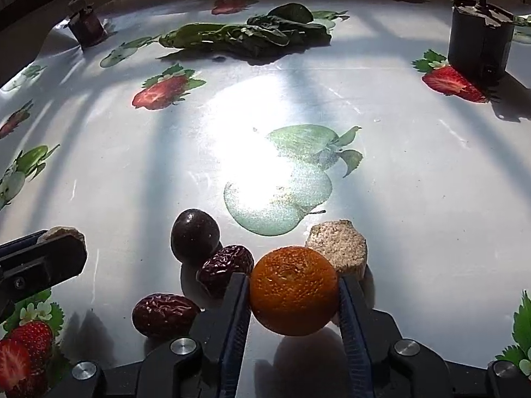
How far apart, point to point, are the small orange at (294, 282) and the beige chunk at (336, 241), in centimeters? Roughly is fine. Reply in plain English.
A string stretched from the small orange at (294, 282) to the beige chunk at (336, 241) would measure 4 cm.
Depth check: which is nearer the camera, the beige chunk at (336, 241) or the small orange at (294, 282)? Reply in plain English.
The beige chunk at (336, 241) and the small orange at (294, 282) differ in depth, and the closer of them is the small orange.
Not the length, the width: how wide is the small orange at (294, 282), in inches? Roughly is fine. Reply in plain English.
The small orange at (294, 282) is roughly 1 in across.
